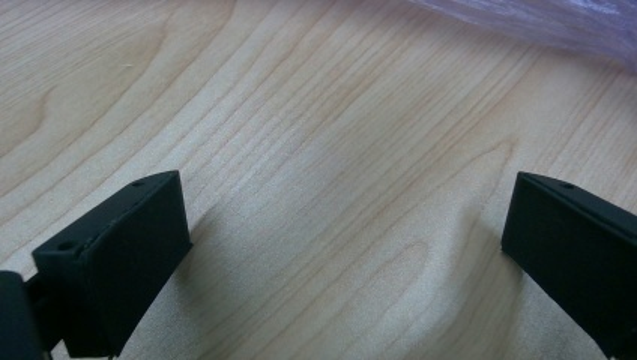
> checking depth order, point <107, 252> or point <591, 176> nearer the camera?
point <107, 252>
> Need the closer of point <217, 245> and point <123, 314> to the camera.
point <123, 314>
> Measure the straight-line distance from point <217, 245> to point <123, 314>.
approximately 34 millimeters
> Looking at this photo, what's the depth of point <463, 266>?
approximately 94 millimeters
> camera to point <160, 56> distance pls
approximately 127 millimeters
> what is distance between point <591, 176> and point <160, 56>
approximately 159 millimeters
